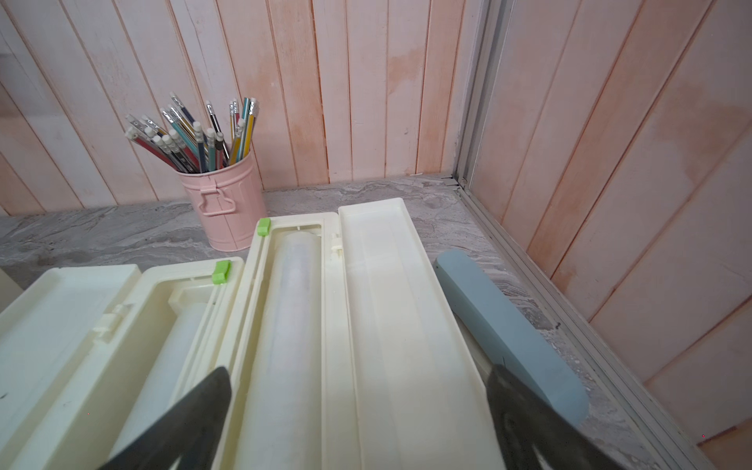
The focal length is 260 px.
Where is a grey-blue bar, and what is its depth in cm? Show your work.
Pixel: (509, 325)
Endpoints: (487, 359), (529, 321)
Size in the image = sqrt((529 - 487)**2 + (359 - 321)**2) = 57 px
Real size ~ 4.5 cm
Depth = focal length * real size / size in the image = 260 * 4.5 / 57 = 20.5 cm
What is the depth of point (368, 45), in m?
0.423
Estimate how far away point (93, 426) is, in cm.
17.2
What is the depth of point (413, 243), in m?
0.254
